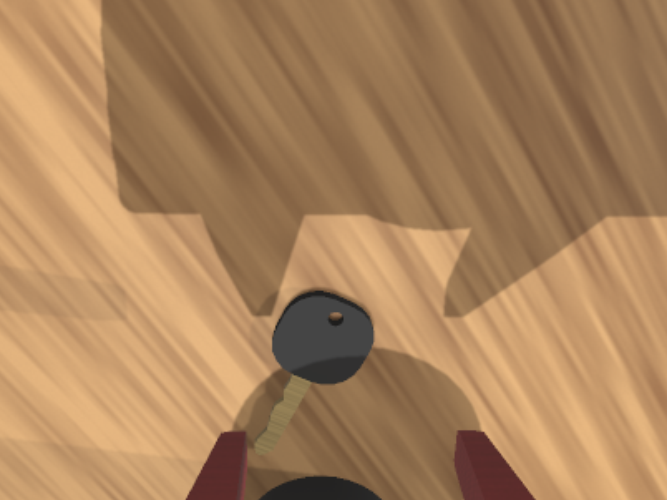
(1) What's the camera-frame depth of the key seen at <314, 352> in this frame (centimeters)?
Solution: 17.0 cm
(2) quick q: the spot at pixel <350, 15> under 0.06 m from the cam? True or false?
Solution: false
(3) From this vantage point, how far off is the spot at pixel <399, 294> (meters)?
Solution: 0.167 m
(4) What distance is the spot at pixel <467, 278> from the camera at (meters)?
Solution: 0.166 m
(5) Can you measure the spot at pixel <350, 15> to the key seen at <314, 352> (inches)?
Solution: 3.3 in
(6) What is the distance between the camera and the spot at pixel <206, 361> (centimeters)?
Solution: 17.3 cm
